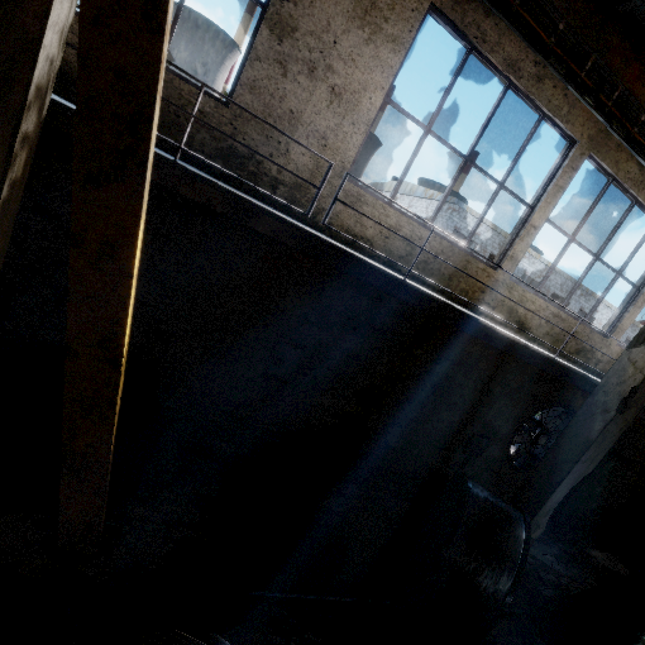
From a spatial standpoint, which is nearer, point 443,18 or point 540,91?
point 443,18

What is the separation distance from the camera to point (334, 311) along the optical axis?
24.3ft

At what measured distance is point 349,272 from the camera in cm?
458

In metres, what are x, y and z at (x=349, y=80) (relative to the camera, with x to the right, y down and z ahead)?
(0.39, -3.50, 6.13)

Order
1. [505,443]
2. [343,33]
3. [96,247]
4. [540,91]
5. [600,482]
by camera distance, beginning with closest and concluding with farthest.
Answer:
[96,247] < [343,33] < [540,91] < [505,443] < [600,482]

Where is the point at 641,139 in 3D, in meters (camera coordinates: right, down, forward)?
(6.00, -3.41, 8.00)

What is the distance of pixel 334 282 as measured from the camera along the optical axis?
23.6 ft

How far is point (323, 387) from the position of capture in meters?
7.93

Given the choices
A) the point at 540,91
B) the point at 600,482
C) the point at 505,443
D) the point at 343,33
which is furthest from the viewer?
the point at 600,482

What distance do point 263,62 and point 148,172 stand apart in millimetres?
4526

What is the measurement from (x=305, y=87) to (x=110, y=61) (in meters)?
4.80

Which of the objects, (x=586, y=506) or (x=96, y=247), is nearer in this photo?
(x=96, y=247)

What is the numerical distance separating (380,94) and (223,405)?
226 inches

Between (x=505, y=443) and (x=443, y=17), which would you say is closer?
(x=443, y=17)

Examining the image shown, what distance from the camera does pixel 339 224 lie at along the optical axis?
22.5 feet

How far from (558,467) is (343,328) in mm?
4152

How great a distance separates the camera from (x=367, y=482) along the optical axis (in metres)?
8.38

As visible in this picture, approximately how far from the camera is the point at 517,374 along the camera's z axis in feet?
31.0

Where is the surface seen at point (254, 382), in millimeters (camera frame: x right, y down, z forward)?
(-1257, 1134, 7422)

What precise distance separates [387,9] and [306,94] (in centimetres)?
158

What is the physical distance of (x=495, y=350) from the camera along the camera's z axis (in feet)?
29.4

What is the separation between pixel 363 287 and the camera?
7.41 meters

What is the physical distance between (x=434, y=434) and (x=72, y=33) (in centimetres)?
933
